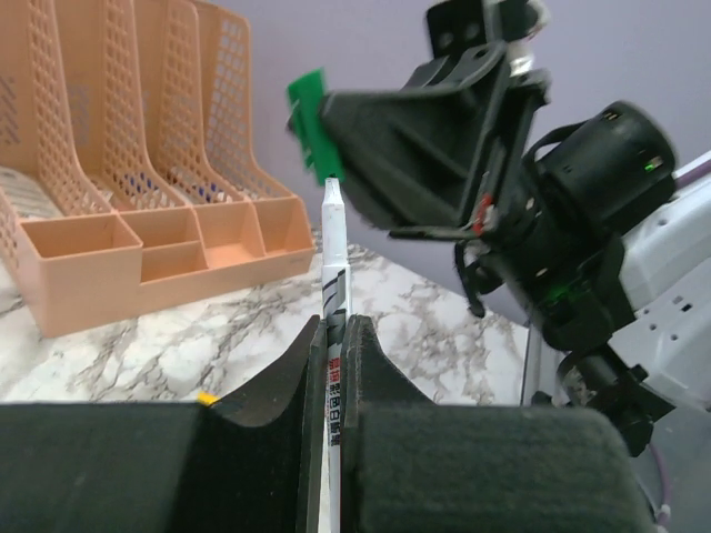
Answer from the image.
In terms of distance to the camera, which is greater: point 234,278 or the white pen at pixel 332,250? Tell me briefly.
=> It would be point 234,278.
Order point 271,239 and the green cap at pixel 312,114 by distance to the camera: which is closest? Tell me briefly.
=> I'd say the green cap at pixel 312,114.
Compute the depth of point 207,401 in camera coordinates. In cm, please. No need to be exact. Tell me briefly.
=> 38 cm from the camera.
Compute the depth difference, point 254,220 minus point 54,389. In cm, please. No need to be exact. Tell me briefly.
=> Around 20 cm, I think.
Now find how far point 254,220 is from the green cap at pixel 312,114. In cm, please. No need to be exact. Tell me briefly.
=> It's about 41 cm.
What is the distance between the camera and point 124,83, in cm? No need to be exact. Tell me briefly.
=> The depth is 54 cm.
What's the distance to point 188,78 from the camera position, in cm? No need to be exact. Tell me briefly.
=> Estimated at 60 cm.
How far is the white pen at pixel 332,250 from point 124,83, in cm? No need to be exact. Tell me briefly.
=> approx 54 cm
